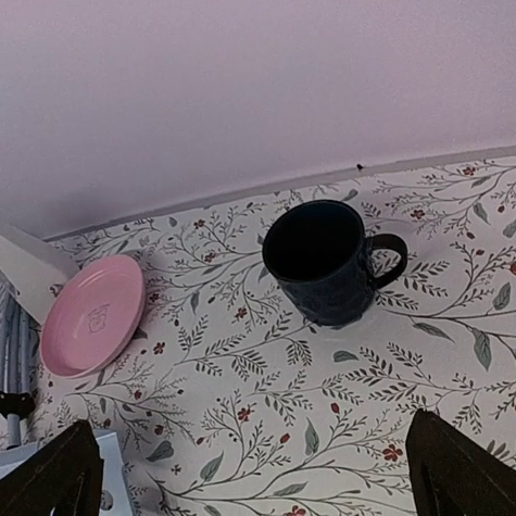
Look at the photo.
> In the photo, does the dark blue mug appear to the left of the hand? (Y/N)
N
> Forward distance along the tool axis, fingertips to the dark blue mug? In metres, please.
0.254 metres
